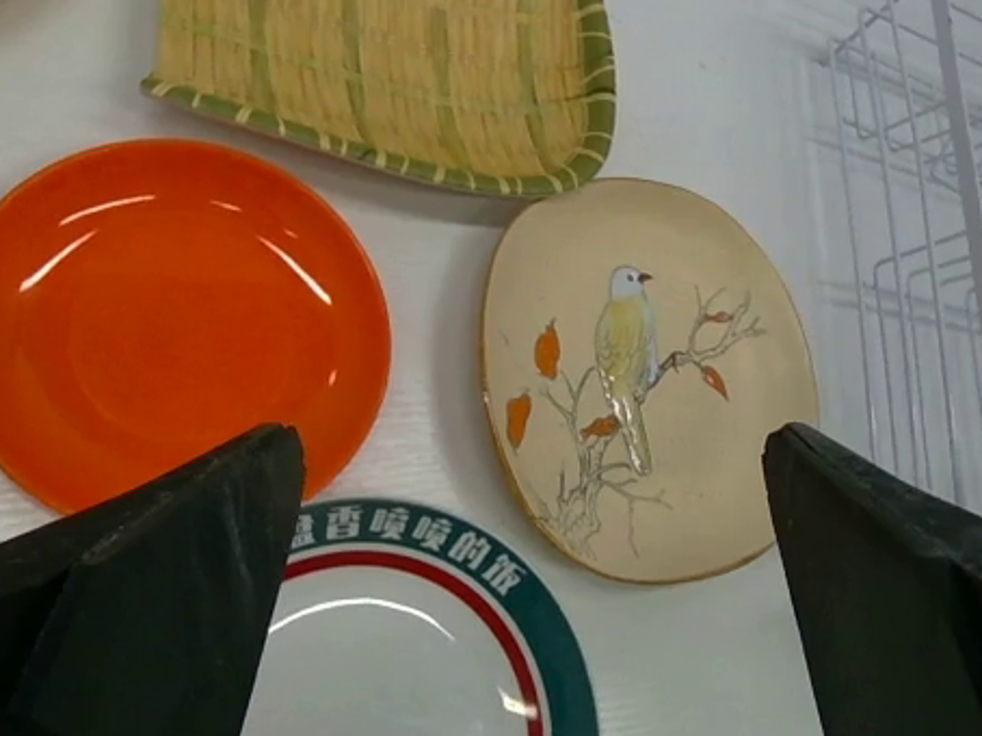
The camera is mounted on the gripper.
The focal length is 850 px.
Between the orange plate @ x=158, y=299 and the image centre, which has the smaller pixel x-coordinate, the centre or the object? the object
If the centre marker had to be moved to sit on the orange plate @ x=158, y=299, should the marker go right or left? left
